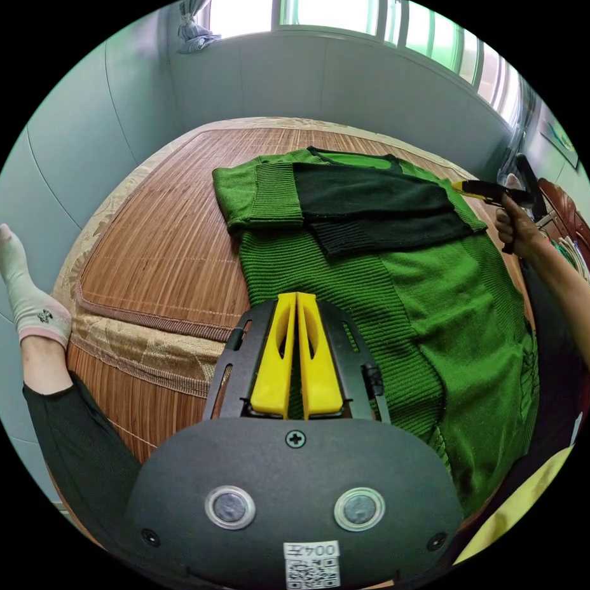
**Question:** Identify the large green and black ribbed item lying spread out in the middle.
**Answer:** It is a knitted sweater.

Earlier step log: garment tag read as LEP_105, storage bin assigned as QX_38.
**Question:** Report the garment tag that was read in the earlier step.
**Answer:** LEP_105

**Question:** Okay, how far behind the surface at (439, 367) does the surface at (451, 276) sit? Tell me briefly.
**Answer:** 6.3 cm behind.

**Question:** Are the camera and the woven bamboo mat located at (159, 242) more than 45 cm apart? Answer yes or no.
**Answer:** No

**Question:** How far from the camera would you say the green sweater located at (433, 319) is? Tell me briefly.
**Answer:** Roughly 17.1 cm from the viewpoint.

**Question:** Compare the depth of the surface at (306, 435) and the surface at (382, 175); which is closer to the camera? Answer in a sentence.
**Answer:** The nearer one is the surface at (306, 435).

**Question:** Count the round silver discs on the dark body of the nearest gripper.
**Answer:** There are two round silver discs.

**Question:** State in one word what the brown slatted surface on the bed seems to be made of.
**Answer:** Bamboo

